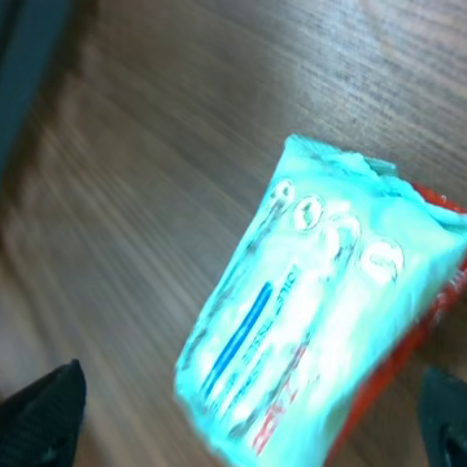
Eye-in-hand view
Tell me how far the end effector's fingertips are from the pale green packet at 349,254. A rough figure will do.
5 centimetres
